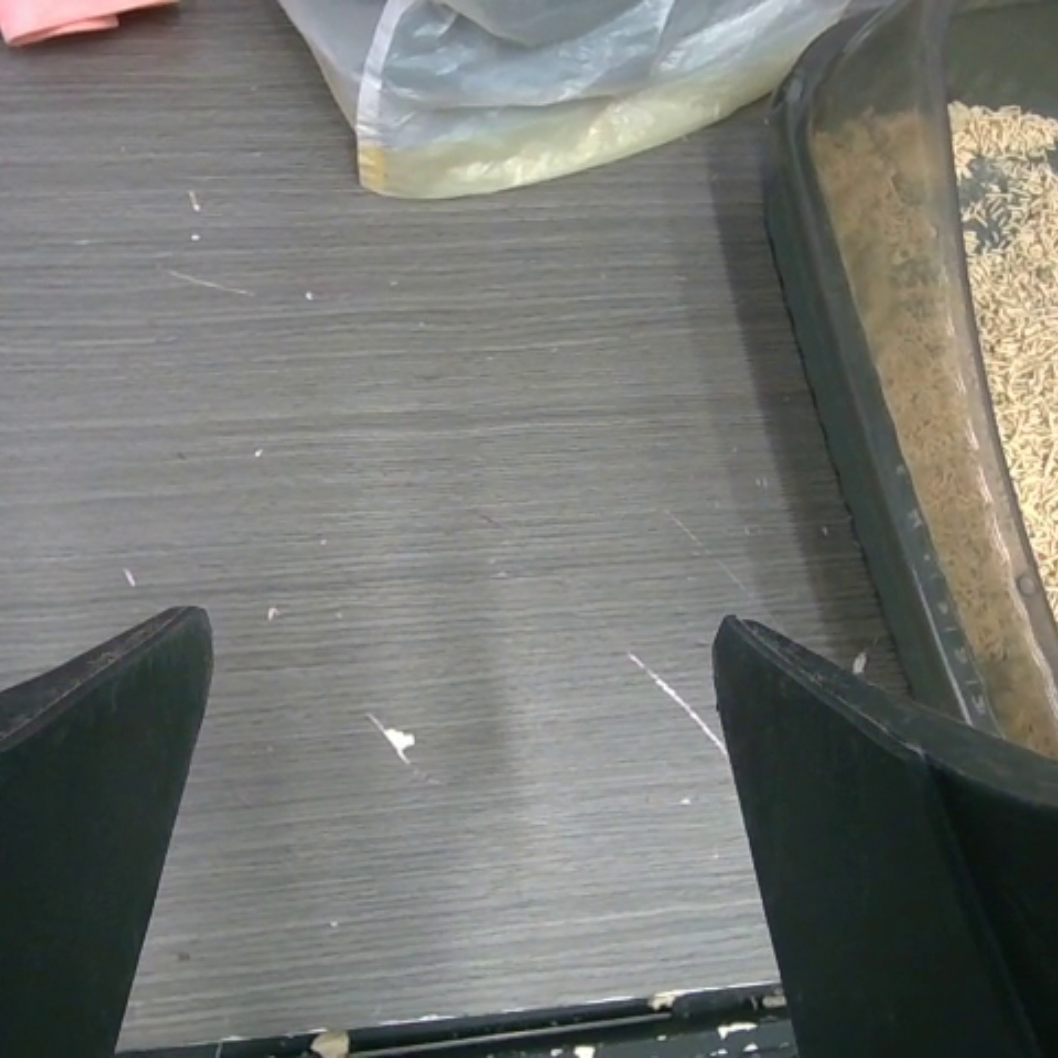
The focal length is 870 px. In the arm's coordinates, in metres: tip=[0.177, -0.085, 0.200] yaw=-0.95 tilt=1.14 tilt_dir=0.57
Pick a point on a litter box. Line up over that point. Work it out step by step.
Litter box: at (865, 197)
Going straight down, the gripper lands at: (414, 700)
Gap right in the picture ≈ 0.153 m
Gap up in the picture ≈ 0.173 m
Picture right, in the arm's axes = (cos(yaw), sin(yaw)) = (cos(-0.95), sin(-0.95)) = (0.582, -0.813)
Picture up, in the arm's axes = (-sin(yaw), cos(yaw)) = (0.813, 0.582)
Move = gap right × picture right + gap up × picture up = 0.153 × (0.582, -0.813) + 0.173 × (0.813, 0.582) = (0.230, -0.024) m
New position = tip + move = (0.177, -0.085) + (0.230, -0.024) = (0.407, -0.109) m
Distance to move = √(0.230² + (-0.024)²) = 0.231 m
Lined up to begin with (within 0.02 m)? 0.231 ≥ 0.02, so no
